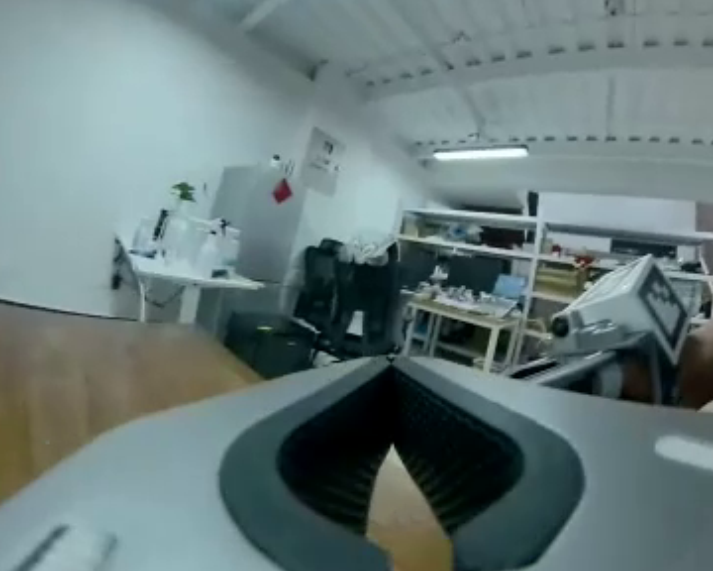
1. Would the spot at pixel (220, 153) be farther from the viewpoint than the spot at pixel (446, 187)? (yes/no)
no
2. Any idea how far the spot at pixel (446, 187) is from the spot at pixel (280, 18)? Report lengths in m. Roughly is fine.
3.3 meters
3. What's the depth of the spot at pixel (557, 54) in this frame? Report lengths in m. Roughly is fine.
1.6 meters
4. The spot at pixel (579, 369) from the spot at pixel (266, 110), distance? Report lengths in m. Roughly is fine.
3.1 meters
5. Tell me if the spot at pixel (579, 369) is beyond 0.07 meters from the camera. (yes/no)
yes
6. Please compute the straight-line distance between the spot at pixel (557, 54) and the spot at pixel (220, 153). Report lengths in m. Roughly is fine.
3.0 meters
